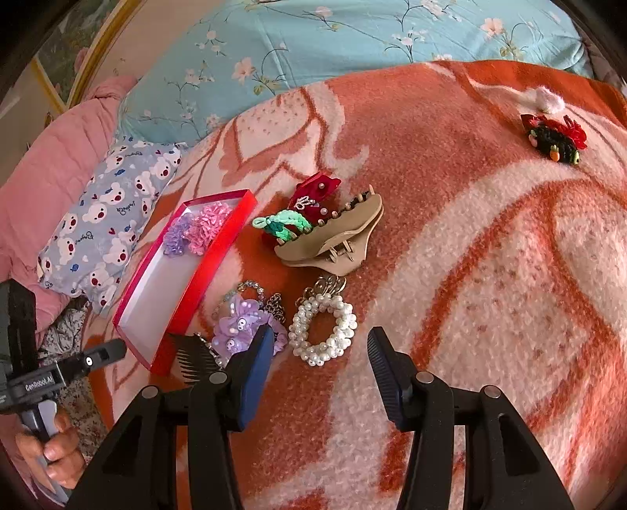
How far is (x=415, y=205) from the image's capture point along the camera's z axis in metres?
0.21

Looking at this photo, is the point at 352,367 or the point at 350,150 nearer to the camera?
the point at 352,367

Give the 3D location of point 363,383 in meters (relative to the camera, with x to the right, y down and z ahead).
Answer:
(0.028, 0.071, 0.137)

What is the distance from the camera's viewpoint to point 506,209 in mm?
157

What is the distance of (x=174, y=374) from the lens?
0.762 feet

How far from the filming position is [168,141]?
0.58 meters

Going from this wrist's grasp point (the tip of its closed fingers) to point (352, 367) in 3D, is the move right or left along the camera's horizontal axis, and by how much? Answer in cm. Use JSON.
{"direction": "right", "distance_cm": 2.1}

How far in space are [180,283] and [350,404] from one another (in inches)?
11.74

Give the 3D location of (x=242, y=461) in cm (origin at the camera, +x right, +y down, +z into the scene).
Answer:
(-5.8, 14.8, 13.5)

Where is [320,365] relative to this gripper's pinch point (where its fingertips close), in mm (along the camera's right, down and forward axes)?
(0, 32, 33)

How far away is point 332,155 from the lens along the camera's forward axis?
351mm

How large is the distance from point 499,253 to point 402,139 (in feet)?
0.70

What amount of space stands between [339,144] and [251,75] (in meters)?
0.31

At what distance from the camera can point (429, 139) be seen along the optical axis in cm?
25.3

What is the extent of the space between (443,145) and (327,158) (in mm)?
183

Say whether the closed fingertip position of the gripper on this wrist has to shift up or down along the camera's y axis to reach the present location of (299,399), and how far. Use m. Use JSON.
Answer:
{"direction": "down", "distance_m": 0.054}

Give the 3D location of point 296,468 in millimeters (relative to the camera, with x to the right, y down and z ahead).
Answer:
(-14, 129, 117)

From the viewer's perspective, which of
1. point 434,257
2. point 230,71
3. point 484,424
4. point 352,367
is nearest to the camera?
point 484,424

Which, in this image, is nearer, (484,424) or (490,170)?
(484,424)

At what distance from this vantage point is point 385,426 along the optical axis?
0.373 ft

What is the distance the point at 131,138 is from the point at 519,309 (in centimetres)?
95.3

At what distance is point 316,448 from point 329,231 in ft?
0.56

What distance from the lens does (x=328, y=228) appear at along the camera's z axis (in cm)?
21.3

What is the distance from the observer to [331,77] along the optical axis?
1.309 ft

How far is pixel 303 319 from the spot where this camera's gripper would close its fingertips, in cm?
6.5

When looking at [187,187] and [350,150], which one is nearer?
[350,150]

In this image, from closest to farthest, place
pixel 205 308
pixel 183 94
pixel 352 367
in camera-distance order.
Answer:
1. pixel 352 367
2. pixel 205 308
3. pixel 183 94
